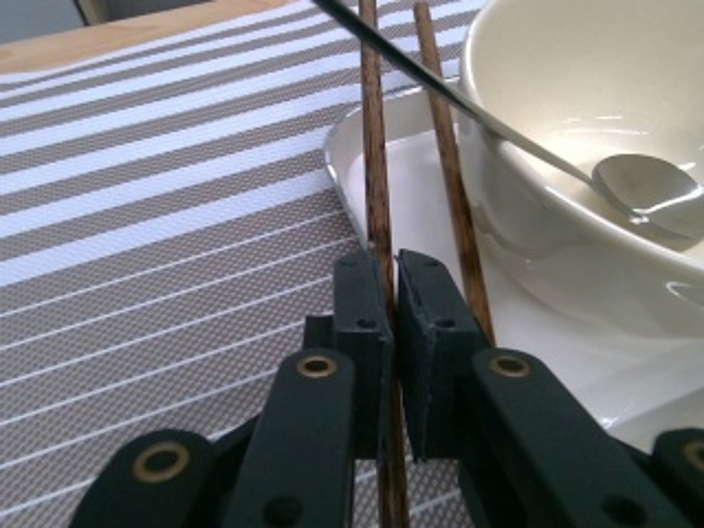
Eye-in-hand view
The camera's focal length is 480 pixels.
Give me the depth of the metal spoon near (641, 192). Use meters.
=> 0.164
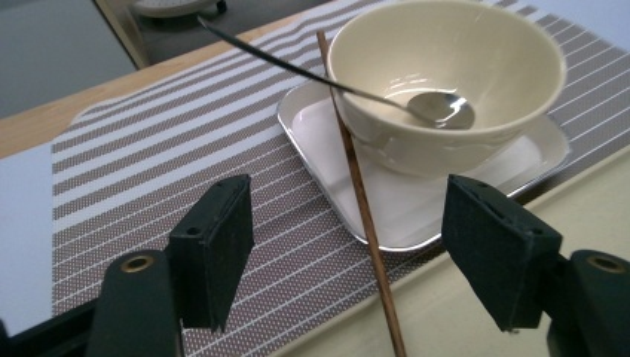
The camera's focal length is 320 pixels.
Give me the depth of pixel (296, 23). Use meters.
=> 0.340
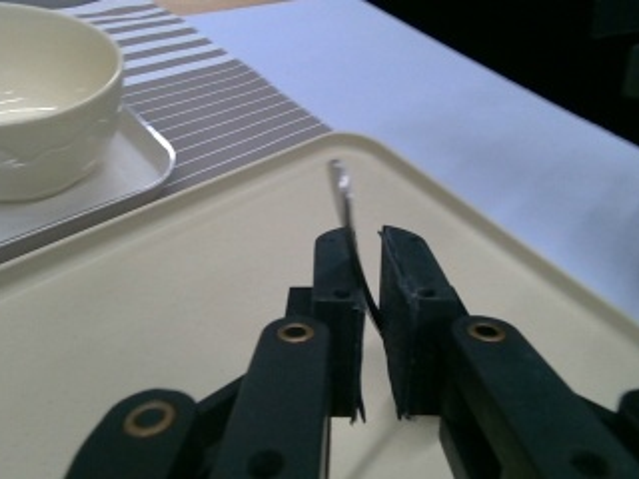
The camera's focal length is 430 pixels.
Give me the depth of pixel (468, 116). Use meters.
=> 0.407
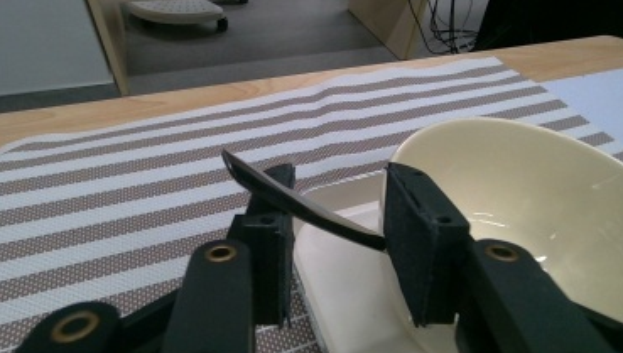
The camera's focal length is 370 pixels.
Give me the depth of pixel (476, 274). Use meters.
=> 0.068
